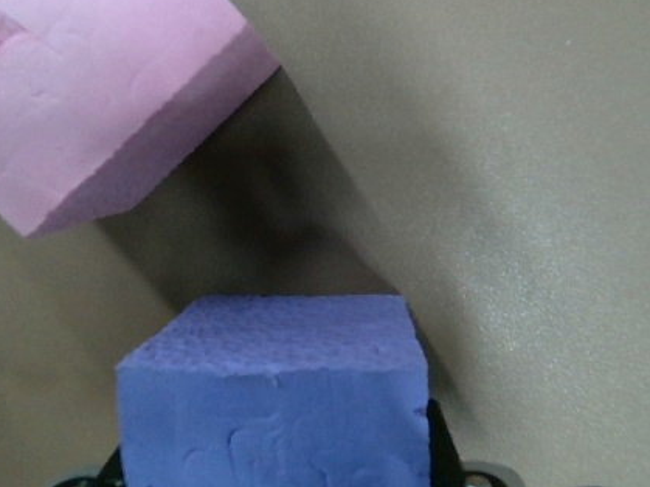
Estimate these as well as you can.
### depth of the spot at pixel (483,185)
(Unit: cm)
16.1 cm.

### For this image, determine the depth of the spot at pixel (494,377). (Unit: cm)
16.7 cm.

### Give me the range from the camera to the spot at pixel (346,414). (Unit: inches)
4.2 in.

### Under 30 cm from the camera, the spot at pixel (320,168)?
Yes.

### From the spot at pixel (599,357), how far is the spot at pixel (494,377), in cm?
2.9 cm.

